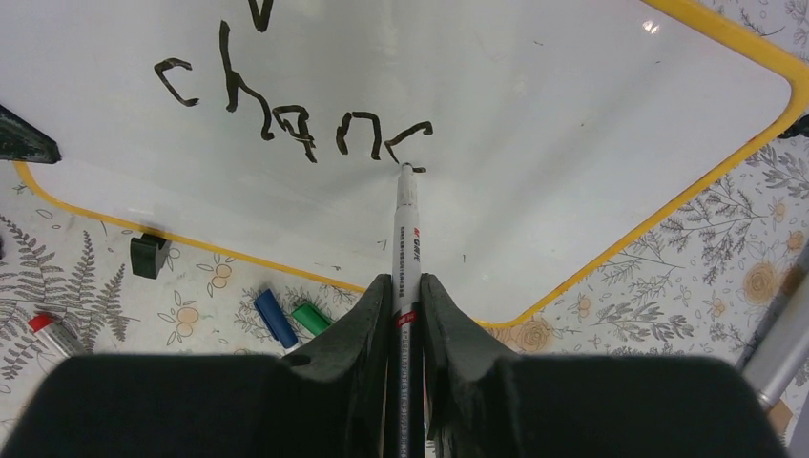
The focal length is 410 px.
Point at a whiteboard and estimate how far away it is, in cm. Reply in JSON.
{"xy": [563, 105], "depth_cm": 15.5}
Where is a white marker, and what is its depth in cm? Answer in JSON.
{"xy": [51, 333], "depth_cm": 24.2}
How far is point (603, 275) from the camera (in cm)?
34.3
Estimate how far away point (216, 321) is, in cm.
27.2
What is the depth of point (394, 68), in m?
0.149
